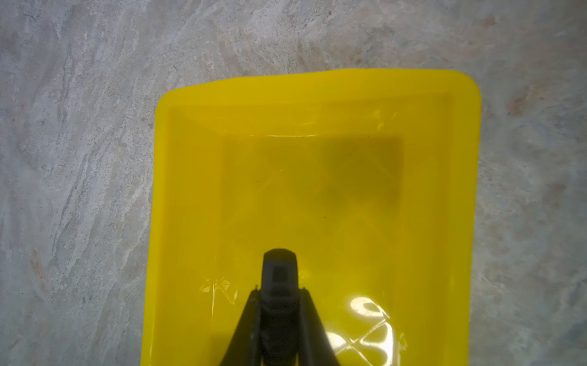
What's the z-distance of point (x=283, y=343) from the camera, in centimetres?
7.4 centimetres
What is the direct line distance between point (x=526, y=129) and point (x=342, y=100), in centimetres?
14.5 centimetres
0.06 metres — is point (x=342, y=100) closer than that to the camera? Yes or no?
no
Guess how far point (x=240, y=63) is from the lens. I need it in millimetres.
205 millimetres
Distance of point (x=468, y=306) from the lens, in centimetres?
10.1 centimetres
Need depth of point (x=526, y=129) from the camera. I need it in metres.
0.159 metres
